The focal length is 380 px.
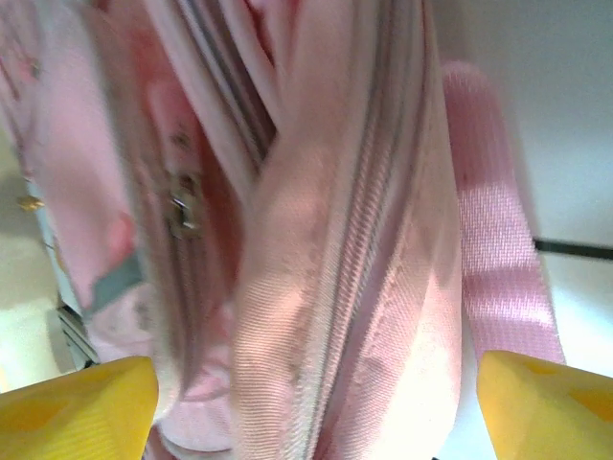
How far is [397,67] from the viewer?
0.295ft

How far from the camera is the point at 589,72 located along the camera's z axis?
89mm

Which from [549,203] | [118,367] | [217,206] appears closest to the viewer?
[118,367]

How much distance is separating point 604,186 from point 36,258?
0.772 meters

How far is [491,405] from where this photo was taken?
86mm

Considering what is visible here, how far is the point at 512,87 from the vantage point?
0.101 metres

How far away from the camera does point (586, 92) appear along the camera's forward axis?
0.091 metres

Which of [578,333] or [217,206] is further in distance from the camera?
[217,206]

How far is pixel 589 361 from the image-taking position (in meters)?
0.106

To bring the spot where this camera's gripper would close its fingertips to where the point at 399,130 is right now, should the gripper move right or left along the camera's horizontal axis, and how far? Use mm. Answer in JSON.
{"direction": "right", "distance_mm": 21}

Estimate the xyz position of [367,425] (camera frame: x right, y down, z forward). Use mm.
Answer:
(16, 50, 97)

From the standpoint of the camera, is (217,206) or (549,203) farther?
(217,206)

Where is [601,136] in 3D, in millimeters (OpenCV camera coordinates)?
(72, -24, 91)

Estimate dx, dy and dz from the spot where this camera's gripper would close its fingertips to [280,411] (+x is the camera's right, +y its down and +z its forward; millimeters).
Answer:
(-9, 11, 4)

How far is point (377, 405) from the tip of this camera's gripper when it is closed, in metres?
0.020

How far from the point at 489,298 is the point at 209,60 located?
11.5 cm

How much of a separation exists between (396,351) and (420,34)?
78 mm

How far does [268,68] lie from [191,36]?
0.091ft

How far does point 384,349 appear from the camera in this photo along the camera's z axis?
0.317ft

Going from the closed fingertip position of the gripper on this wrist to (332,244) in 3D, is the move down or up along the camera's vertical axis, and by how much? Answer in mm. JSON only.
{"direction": "up", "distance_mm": 32}

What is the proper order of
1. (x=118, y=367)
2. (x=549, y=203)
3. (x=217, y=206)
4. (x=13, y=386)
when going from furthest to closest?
(x=13, y=386), (x=217, y=206), (x=549, y=203), (x=118, y=367)

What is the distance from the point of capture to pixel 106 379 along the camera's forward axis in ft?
0.251

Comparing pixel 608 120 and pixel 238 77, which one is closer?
pixel 608 120

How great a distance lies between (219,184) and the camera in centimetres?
13.6

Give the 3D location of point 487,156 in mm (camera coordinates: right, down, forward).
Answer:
(53, -23, 110)

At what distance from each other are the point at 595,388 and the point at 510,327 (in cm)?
4.9
